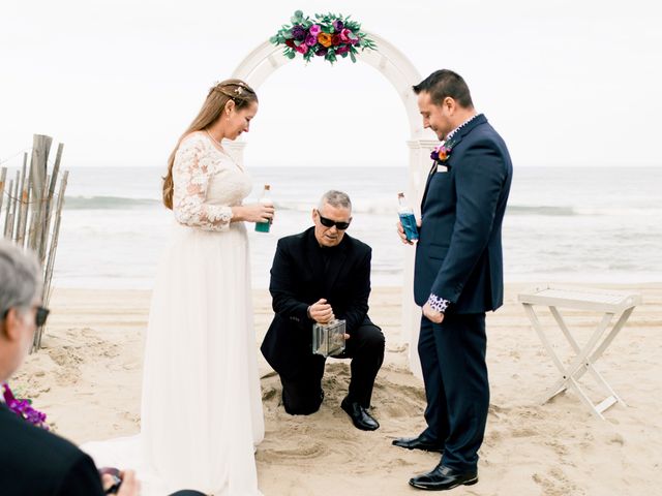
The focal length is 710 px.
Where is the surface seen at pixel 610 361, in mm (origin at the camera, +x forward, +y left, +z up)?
(6074, -2391, -968)

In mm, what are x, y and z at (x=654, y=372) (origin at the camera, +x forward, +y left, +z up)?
(5781, -2629, -1014)

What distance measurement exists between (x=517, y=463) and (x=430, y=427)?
527mm

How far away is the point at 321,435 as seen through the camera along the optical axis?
4426 mm

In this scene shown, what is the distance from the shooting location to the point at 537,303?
15.6ft

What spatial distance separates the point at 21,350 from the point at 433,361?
9.64 feet

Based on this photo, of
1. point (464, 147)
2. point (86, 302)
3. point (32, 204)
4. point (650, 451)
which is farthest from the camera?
point (86, 302)

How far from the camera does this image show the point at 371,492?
370cm

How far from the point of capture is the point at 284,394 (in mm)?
4816

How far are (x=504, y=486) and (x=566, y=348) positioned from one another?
3081 mm

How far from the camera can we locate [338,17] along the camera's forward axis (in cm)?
486

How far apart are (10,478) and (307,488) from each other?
2.62m

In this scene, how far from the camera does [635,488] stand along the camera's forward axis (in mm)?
3754

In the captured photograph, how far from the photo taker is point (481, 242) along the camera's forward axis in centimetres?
346

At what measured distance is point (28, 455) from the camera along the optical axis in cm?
126

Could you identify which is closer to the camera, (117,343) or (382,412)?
(382,412)

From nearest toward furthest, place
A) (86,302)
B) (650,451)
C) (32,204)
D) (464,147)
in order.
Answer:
(464,147) → (650,451) → (32,204) → (86,302)

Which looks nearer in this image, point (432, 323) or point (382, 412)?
point (432, 323)

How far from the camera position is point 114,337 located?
652 centimetres

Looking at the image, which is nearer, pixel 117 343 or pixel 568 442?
pixel 568 442

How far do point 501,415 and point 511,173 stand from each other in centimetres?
190

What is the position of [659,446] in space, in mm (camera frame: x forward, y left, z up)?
(4293, -1984, -1203)

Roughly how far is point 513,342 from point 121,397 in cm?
363
